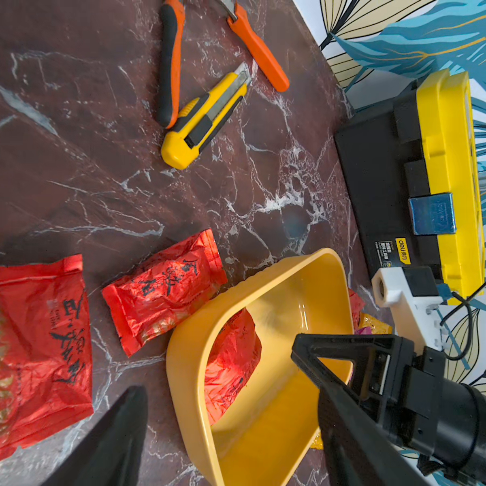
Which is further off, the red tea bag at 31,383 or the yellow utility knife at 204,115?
the yellow utility knife
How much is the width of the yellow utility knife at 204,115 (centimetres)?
about 4 centimetres
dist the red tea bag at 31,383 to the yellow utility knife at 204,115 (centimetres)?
about 23 centimetres
